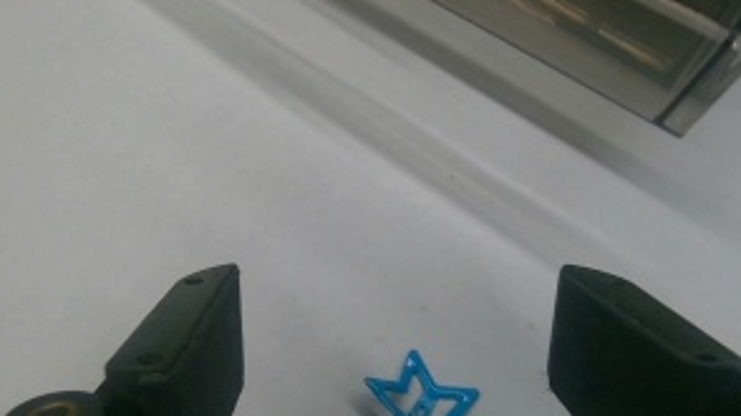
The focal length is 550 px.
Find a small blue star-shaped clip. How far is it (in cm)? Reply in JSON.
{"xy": [422, 407], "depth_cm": 13.8}
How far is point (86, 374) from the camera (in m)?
0.139
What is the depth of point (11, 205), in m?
0.158
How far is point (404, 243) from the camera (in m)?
0.159
